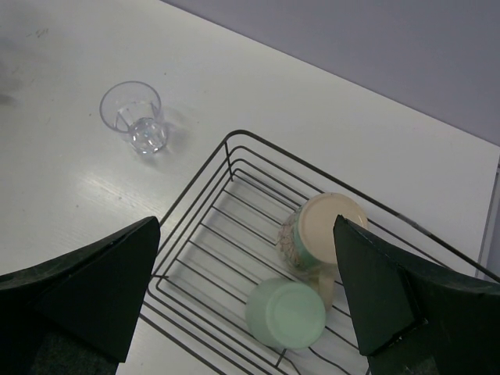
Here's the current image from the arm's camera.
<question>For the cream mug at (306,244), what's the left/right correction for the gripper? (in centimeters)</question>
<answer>5.5 to the right</answer>
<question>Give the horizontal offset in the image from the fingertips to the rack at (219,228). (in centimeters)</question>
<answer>5.1 to the left</answer>
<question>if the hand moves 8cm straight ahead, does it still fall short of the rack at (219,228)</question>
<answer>yep</answer>
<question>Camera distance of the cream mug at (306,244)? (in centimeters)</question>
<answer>30.7</answer>
